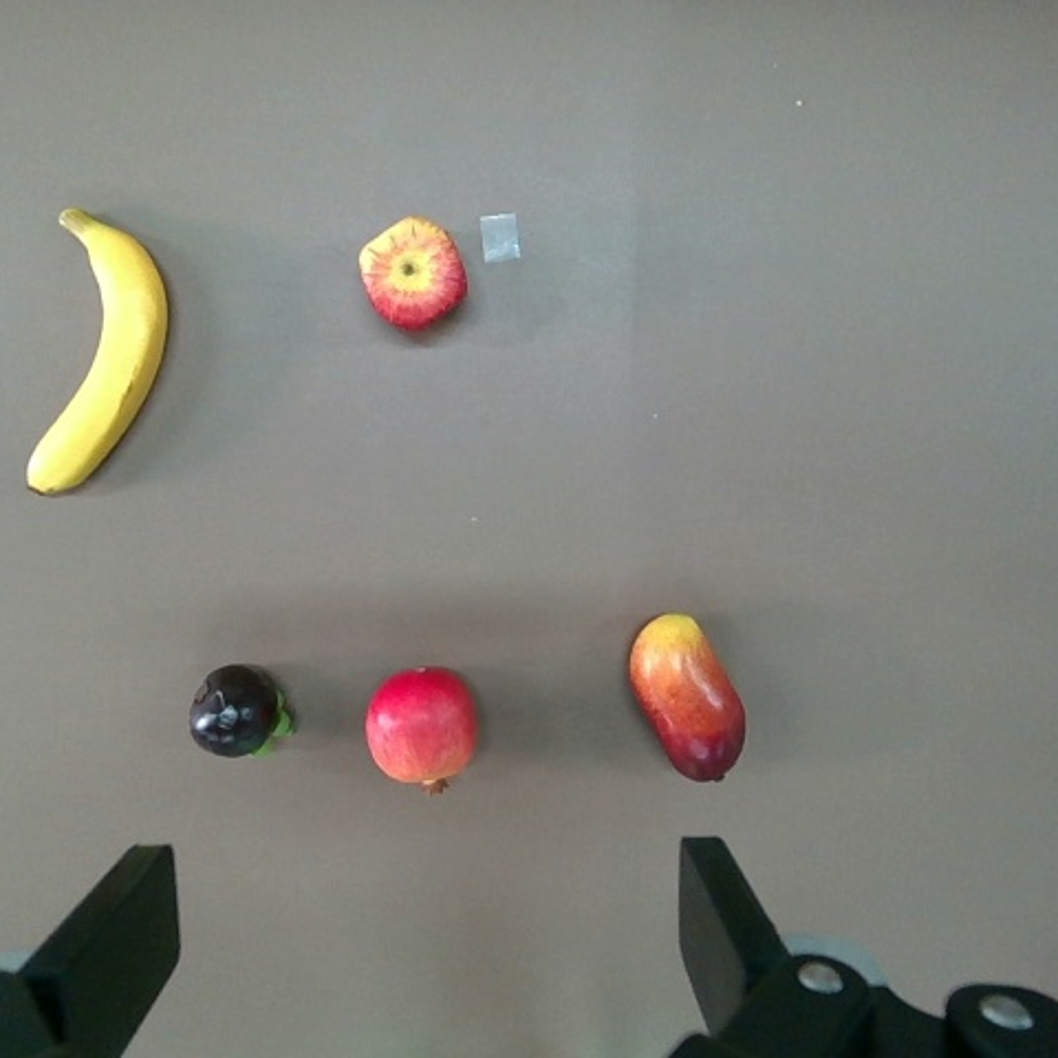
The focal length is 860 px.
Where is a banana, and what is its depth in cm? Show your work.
Location: (100, 413)
Edges: (86, 477), (118, 232)
Size in pixels = sqrt((118 - 86)^2 + (477 - 232)^2) = 247 px
Physical size ≈ 16.4 cm
Depth = focal length * physical size / size in pixels = 860 * 16.4 / 247 = 57.1 cm
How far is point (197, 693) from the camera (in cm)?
59.5
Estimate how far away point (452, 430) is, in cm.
59.5
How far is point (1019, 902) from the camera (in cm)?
65.3
